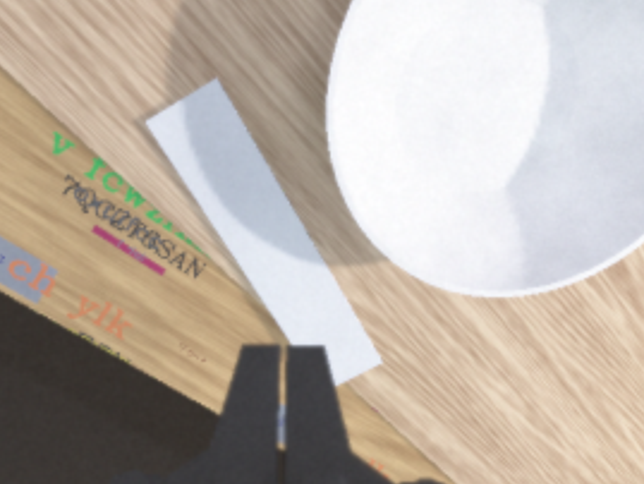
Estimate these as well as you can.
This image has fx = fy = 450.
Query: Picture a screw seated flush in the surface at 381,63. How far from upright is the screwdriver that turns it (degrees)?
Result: 39
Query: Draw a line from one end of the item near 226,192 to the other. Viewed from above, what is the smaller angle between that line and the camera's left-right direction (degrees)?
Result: 62
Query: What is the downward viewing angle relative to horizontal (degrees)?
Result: 68
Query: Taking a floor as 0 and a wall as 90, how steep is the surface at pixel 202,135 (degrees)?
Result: 0
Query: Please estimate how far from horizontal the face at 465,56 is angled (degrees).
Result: 0
